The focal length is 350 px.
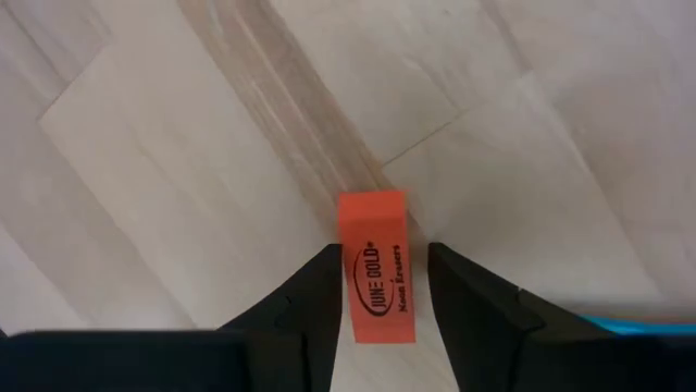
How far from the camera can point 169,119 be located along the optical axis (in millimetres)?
86

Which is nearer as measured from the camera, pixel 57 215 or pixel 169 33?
pixel 169 33

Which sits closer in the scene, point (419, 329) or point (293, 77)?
point (293, 77)

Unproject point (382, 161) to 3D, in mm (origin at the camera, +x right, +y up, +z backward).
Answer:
(8, 9, -83)

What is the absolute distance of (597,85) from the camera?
70 mm

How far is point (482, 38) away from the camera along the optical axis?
0.070 meters

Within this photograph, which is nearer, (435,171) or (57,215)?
(435,171)

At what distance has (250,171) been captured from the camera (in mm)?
88

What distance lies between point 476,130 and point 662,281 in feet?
0.195

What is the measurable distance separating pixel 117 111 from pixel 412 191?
0.249 ft

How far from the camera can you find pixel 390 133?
0.080 metres

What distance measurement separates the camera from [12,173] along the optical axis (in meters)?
0.098

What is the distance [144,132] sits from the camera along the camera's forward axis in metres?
0.088

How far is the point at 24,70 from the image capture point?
0.086m

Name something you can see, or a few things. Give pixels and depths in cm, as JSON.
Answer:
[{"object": "orange eraser", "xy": [374, 267], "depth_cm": 9.2}]

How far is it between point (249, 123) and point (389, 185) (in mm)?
37

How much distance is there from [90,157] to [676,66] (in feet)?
0.447

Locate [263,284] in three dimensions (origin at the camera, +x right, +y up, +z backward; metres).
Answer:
(-0.025, -0.025, -0.101)
